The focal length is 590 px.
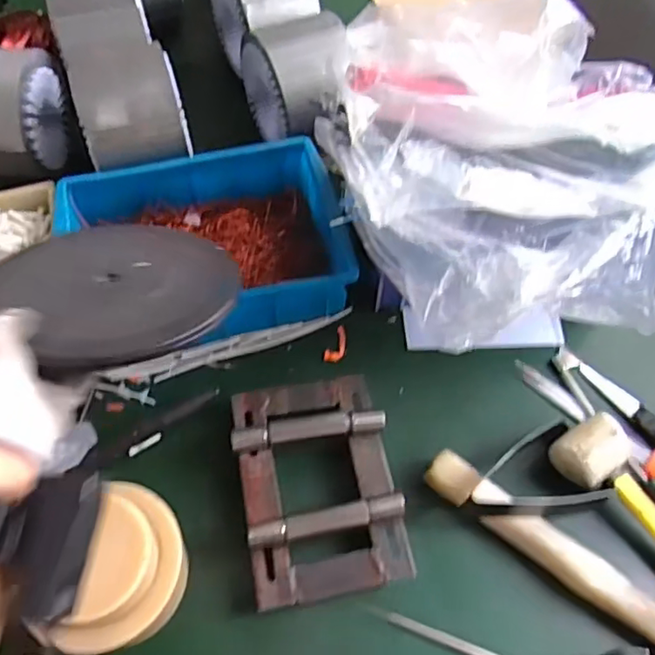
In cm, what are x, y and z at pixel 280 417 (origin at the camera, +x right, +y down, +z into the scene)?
(-4.7, 8.9, 58.4)

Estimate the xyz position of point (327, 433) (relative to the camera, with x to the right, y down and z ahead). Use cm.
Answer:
(0.0, 9.9, 55.3)

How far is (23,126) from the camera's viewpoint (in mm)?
673

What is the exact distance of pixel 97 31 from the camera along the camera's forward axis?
27.83 inches

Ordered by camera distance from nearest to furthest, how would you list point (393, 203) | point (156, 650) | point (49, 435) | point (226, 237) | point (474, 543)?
point (49, 435), point (393, 203), point (156, 650), point (474, 543), point (226, 237)

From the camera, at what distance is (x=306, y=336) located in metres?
0.66

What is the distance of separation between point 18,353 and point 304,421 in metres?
0.28

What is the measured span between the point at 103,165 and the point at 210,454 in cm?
34.5

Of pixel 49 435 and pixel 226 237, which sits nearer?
pixel 49 435

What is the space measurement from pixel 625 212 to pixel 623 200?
11 mm

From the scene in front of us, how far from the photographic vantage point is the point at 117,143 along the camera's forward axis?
26.09 inches

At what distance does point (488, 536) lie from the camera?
0.55m

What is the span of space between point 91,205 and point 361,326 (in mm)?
330

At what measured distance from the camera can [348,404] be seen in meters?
0.59

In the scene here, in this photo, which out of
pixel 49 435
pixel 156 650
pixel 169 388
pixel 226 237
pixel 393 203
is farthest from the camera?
pixel 226 237

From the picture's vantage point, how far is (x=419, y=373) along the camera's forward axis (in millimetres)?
643

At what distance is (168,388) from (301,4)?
53.4 cm

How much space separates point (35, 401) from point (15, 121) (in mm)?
452

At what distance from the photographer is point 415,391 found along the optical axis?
0.63 meters

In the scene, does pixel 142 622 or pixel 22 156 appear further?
pixel 22 156

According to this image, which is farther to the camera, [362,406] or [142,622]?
[362,406]

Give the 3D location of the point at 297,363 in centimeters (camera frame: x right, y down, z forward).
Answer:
(-3.3, 3.9, 64.5)

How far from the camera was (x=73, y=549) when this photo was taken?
291 mm
